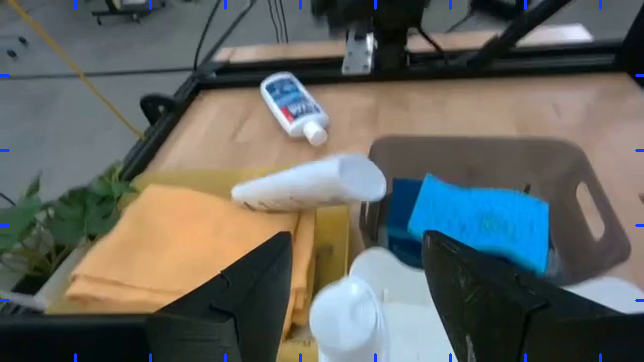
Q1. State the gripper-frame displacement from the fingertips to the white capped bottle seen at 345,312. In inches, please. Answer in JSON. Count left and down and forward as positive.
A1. {"left_in": 0.1, "down_in": 1.2, "forward_in": 0.0}

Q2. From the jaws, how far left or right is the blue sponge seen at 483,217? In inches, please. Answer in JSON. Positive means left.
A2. {"left_in": -4.6}

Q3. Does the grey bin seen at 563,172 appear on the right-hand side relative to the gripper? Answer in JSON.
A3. {"estimate": true}

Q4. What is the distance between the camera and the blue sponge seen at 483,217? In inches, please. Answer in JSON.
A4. {"estimate_in": 10.3}

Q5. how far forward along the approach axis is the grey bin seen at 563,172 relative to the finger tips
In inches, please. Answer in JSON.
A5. {"estimate_in": 7.7}

